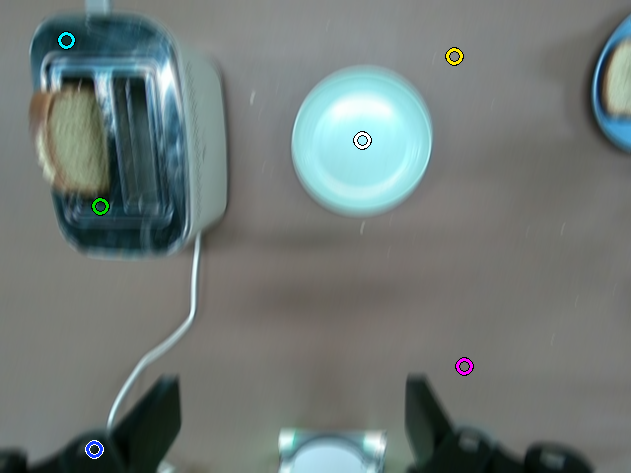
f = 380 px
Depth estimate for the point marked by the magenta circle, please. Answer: 66.2 cm.
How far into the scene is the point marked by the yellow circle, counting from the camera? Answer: 53.7 cm.
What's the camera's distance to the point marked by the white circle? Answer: 56.1 cm.
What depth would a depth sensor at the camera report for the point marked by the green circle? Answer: 41.5 cm.
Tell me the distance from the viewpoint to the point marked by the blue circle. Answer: 10.1 cm.
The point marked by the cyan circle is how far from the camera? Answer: 37.2 cm.
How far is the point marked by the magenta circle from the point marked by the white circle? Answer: 42.5 cm.
